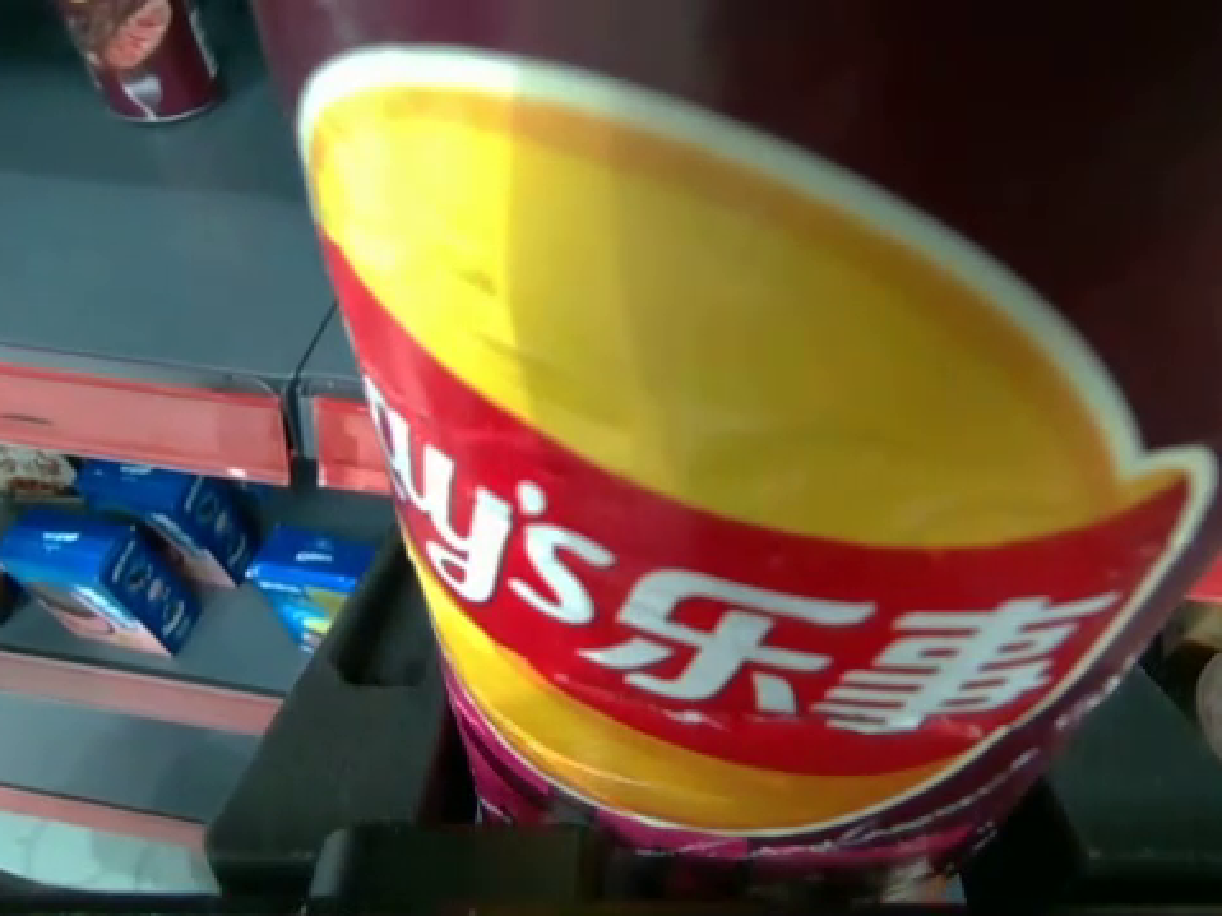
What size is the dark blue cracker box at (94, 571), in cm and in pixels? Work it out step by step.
Physical size ≈ 15.6 cm
Opposite edges: (29, 510), (177, 648)
Apparent size = √((177 − 29)² + (648 − 510)²) = 202 px
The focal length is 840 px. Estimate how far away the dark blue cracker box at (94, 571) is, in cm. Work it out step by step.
Distance = focal length × physical size / apparent size = 840 × 15.6 / 202 = 64.9 cm
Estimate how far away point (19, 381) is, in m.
0.372
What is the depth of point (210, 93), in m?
0.499
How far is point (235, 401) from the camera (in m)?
0.359
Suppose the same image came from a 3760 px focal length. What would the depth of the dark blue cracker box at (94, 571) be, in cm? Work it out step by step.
Distance = focal length × physical size / apparent size = 3760 × 15.6 / 202 = 290.4 cm
